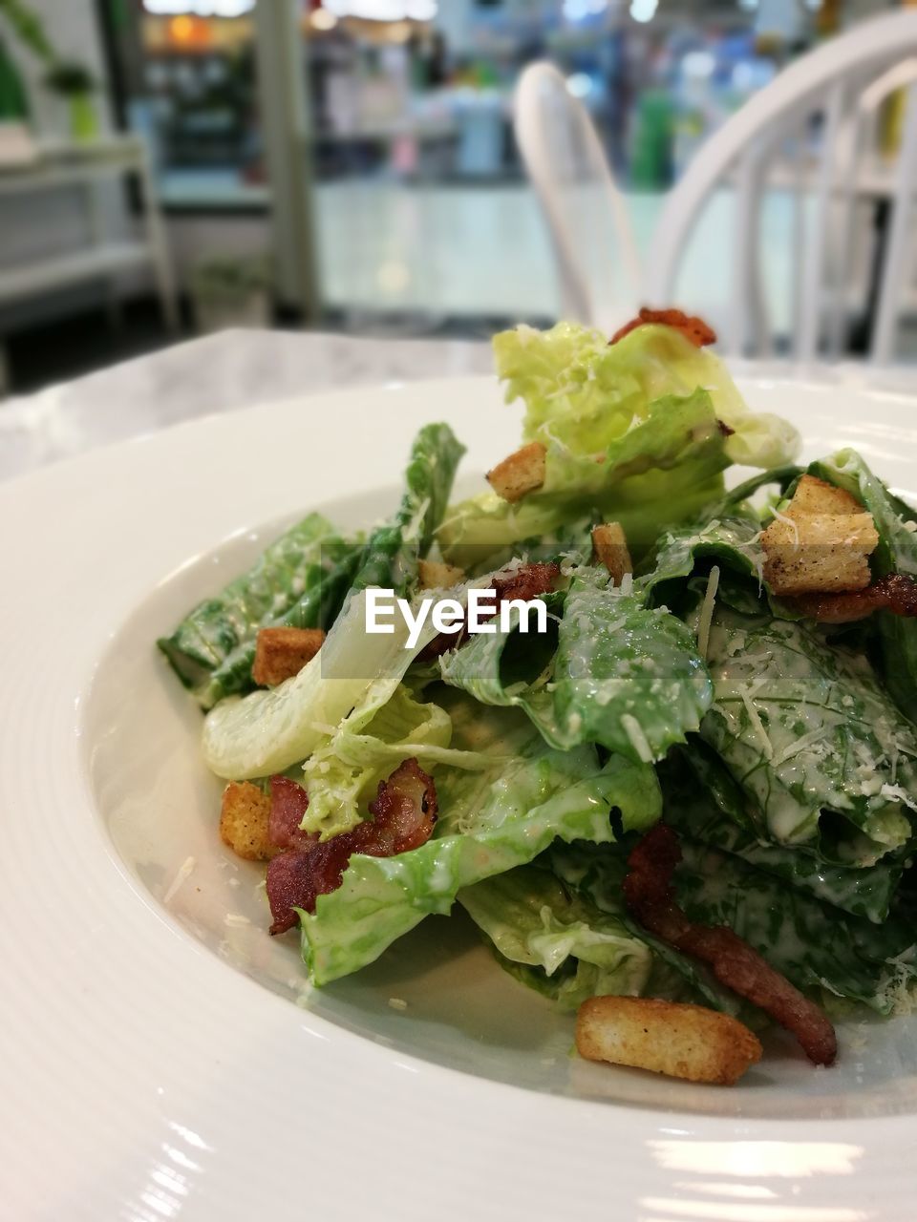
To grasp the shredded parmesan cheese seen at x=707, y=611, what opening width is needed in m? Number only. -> 0.002
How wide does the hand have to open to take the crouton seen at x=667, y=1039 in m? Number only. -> 0.011
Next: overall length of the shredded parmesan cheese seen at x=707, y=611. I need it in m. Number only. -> 0.015
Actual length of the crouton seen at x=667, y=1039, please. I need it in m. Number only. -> 0.029
